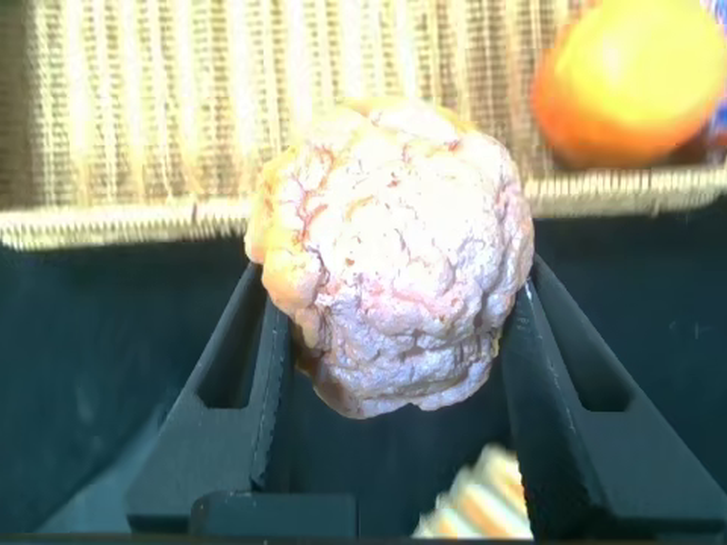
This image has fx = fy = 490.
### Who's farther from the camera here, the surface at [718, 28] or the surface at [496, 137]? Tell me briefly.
The surface at [496, 137], I'd say.

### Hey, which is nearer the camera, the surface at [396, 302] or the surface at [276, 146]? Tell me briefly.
The surface at [396, 302] is in front.

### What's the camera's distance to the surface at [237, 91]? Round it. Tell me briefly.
I'd estimate 26 cm.

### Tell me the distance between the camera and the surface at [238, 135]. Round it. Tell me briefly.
About 25 cm.

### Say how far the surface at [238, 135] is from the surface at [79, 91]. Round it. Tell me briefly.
Roughly 9 cm.

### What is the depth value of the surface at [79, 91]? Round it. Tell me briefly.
Roughly 25 cm from the viewpoint.

